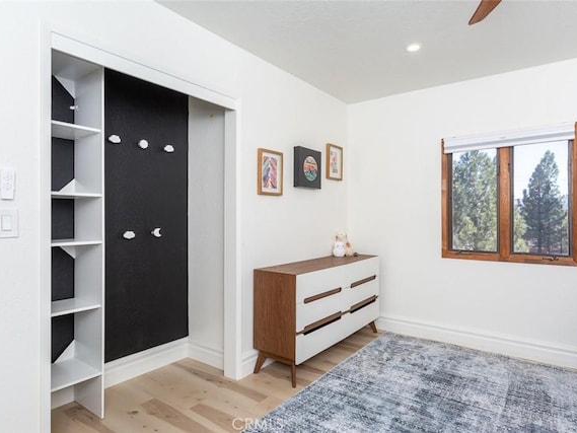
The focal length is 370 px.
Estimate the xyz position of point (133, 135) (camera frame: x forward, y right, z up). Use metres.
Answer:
(2.77, -1.15, 0.60)

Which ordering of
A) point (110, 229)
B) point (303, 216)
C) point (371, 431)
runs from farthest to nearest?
point (303, 216) > point (110, 229) > point (371, 431)

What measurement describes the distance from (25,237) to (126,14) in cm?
130

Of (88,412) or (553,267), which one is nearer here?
(88,412)

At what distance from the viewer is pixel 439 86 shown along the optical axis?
3.54 m

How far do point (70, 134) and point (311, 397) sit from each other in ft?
7.34

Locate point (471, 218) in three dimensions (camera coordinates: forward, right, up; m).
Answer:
(3.42, 1.72, -0.02)

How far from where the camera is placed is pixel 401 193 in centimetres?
378

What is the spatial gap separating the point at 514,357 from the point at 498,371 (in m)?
0.42

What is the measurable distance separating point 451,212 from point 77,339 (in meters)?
3.26

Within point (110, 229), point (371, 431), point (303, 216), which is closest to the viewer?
point (371, 431)

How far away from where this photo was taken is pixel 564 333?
2.95 metres

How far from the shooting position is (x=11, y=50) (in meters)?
1.66

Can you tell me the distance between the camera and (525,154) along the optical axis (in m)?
3.14

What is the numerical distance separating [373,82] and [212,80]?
5.33 feet

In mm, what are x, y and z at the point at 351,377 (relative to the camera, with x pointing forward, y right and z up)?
(2728, 469, -1198)

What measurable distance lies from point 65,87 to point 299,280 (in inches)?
76.2

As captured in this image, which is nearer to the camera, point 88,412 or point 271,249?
point 88,412

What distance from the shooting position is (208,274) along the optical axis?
312 centimetres

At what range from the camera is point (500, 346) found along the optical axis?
10.5 feet

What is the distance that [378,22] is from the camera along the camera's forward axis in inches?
93.9

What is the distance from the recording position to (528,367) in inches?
114

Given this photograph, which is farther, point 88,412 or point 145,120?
point 145,120
